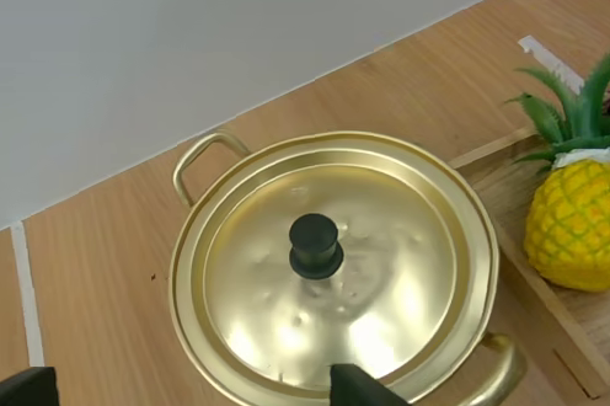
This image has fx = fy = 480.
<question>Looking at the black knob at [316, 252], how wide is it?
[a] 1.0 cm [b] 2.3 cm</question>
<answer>b</answer>
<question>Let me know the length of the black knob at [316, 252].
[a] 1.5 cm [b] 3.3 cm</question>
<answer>b</answer>
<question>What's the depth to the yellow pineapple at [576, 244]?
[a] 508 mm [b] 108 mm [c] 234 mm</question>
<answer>c</answer>
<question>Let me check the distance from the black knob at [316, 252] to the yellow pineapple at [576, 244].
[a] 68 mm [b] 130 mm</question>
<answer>b</answer>
